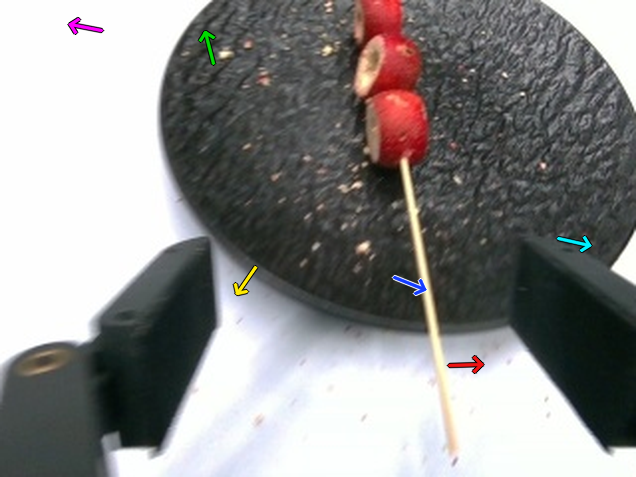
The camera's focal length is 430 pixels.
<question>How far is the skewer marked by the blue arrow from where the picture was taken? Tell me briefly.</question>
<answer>About 14.9cm.</answer>
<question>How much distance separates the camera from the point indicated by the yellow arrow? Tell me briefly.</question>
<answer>Somewhere near 16.5cm.</answer>
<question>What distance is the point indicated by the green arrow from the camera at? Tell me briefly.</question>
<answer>I'd say 19.7cm.</answer>
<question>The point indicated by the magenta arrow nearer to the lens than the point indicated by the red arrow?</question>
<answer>no</answer>
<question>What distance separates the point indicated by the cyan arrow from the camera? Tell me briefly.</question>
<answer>Depth: 16.3cm.</answer>
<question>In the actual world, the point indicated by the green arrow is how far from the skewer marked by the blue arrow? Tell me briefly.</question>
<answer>That's roughly 15.0cm.</answer>
